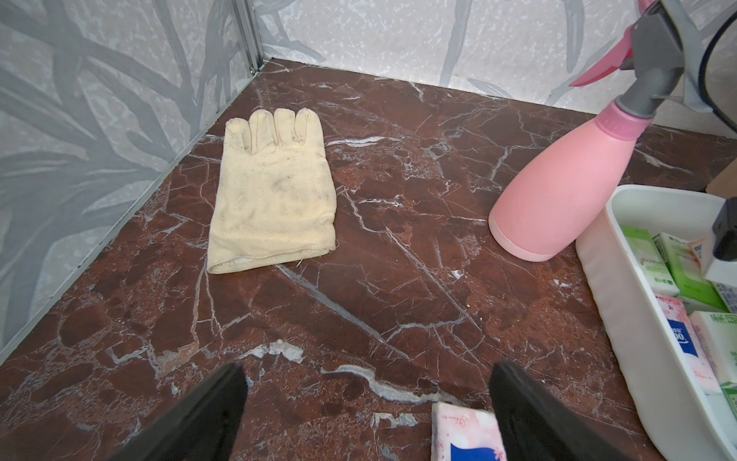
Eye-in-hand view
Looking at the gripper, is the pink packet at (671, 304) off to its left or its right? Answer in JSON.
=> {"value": "right"}
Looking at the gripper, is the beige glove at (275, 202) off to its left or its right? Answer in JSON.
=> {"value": "left"}
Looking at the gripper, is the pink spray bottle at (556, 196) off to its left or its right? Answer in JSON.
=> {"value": "right"}
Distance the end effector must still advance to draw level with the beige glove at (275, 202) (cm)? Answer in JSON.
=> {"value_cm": 22.4}
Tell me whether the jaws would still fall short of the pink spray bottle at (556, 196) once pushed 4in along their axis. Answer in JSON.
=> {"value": true}
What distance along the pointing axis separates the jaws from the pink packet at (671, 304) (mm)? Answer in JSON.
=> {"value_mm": 118}
